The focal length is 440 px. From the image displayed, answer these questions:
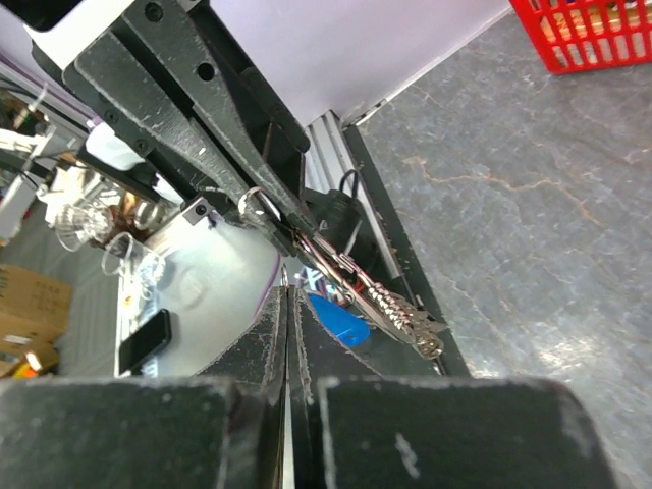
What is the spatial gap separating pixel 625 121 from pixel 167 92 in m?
0.501

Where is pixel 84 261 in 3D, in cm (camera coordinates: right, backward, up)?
(-165.4, -287.3, -11.5)

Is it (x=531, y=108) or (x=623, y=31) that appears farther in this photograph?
(x=531, y=108)

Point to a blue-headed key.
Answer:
(334,318)

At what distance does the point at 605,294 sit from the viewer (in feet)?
1.429

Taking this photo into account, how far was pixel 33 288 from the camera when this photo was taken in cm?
259.1

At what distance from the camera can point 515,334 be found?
18.25 inches

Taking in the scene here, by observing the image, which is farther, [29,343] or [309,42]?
[29,343]

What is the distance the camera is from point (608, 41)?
47.8 centimetres

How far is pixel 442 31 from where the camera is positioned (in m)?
0.717

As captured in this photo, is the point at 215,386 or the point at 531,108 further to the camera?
the point at 531,108

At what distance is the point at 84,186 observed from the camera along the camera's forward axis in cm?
119.1

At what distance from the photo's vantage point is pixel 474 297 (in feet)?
1.650

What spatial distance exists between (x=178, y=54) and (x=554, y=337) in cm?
42.5

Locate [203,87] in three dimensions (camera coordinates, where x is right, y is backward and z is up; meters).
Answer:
(-0.050, -0.176, 0.064)

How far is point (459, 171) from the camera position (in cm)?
58.2

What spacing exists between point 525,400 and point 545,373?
460 millimetres

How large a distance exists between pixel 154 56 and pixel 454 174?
470 mm
